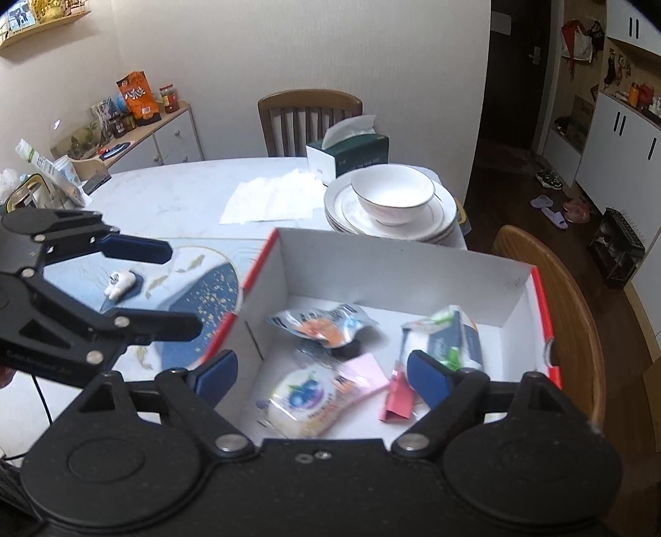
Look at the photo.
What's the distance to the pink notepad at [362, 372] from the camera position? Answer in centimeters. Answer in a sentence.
Along the camera's viewing axis, the pink notepad at [362, 372] is 30.4 centimeters out.
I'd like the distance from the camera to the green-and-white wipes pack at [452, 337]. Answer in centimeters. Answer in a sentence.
The green-and-white wipes pack at [452, 337] appears at a camera distance of 25.0 centimeters.
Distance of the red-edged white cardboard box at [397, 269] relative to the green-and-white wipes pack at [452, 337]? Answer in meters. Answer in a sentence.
The green-and-white wipes pack at [452, 337] and the red-edged white cardboard box at [397, 269] sit about 0.095 meters from each other.
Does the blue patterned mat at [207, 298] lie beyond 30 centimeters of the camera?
yes
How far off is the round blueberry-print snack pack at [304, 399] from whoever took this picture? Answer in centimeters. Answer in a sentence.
The range from the camera to the round blueberry-print snack pack at [304, 399] is 25.2 centimeters.
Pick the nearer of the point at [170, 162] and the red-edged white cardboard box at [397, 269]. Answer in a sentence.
Comparing the point at [170, 162] with the red-edged white cardboard box at [397, 269], the nearer to the camera is the red-edged white cardboard box at [397, 269].
